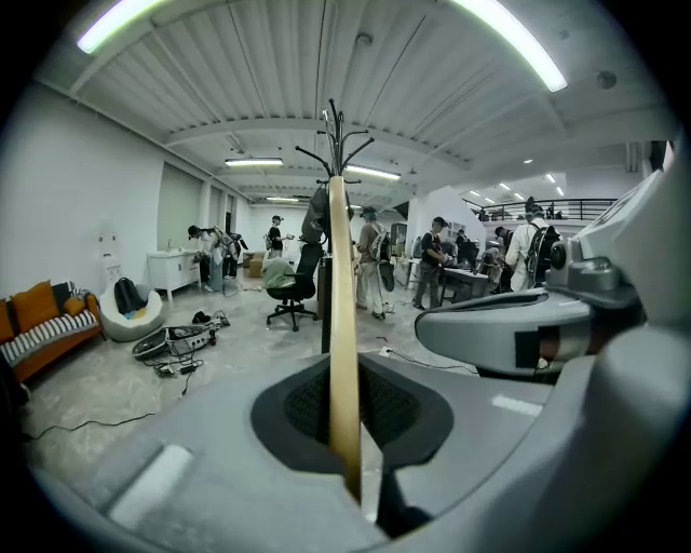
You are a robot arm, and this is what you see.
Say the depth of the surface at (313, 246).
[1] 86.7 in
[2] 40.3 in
[1]
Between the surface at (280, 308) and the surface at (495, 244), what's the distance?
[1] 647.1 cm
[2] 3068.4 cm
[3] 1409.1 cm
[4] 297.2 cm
[1]
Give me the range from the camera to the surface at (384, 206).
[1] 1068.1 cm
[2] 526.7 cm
[2]
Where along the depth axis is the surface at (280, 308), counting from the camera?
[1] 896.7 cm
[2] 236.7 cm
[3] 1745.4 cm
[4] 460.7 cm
[2]
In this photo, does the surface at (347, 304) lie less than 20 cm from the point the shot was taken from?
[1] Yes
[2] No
[1]
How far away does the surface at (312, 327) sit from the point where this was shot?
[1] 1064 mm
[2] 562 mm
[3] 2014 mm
[3]
